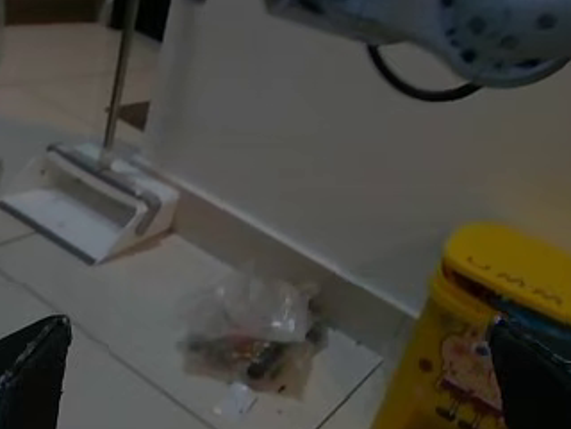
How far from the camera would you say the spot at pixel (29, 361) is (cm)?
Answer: about 8.8 cm
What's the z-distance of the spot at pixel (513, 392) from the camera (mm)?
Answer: about 102 mm
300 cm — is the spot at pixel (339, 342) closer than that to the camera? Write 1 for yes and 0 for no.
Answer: 1
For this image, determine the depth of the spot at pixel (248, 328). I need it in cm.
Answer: about 101.5 cm
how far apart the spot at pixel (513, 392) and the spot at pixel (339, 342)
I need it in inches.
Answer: about 42.5 in
